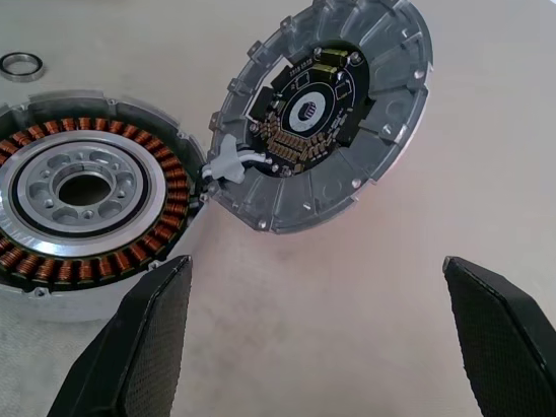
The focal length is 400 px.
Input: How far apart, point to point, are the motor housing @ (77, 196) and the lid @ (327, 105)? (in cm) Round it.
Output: 10 cm
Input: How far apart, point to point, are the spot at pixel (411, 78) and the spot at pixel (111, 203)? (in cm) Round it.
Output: 11 cm
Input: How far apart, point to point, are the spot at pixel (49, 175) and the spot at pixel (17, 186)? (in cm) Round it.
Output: 1 cm
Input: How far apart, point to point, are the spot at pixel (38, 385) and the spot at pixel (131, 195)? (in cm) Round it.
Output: 7 cm
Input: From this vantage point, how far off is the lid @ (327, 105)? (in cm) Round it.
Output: 14 cm
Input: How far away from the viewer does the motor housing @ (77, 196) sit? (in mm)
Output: 150 mm
